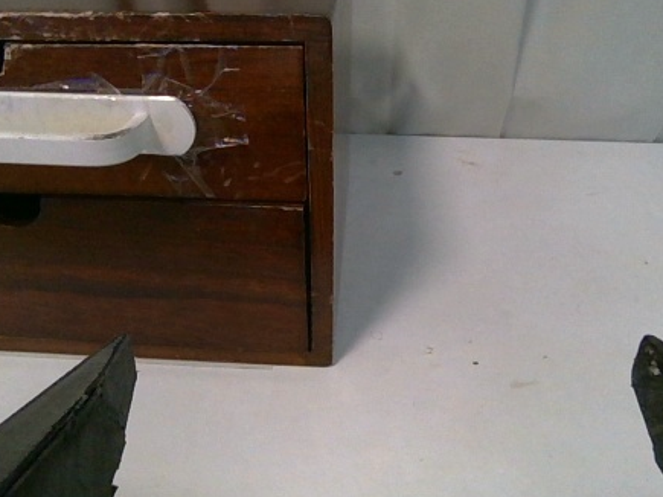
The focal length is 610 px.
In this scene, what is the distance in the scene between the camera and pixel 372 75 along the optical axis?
0.620 meters

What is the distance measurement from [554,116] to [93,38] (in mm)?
503

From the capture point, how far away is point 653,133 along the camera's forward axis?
0.634 m

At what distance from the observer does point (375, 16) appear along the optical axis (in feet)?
1.901

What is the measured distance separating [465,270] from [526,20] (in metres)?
0.270

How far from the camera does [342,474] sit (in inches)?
12.47

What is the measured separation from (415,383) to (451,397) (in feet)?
0.074

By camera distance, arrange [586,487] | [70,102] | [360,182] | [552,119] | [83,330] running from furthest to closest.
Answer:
[552,119]
[360,182]
[83,330]
[586,487]
[70,102]

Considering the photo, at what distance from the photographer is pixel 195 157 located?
0.296 meters

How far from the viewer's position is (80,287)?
1.143 ft

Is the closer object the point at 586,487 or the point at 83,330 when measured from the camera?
the point at 586,487

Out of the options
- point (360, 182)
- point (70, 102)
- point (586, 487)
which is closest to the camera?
point (70, 102)

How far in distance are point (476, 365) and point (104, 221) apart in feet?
0.774

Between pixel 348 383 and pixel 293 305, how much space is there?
0.062m

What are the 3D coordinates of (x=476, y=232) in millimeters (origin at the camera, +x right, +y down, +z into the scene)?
(120, -14, 508)

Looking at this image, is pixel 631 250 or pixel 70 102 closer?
pixel 70 102

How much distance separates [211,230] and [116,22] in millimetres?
112

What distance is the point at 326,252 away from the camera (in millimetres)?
324

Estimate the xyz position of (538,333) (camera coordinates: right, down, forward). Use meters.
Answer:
(0.137, 0.056, 0.407)

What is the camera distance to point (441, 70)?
2.000 feet

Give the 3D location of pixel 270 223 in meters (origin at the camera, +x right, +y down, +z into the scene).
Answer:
(-0.031, -0.013, 0.312)

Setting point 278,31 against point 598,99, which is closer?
point 278,31

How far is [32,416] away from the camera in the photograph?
78 millimetres
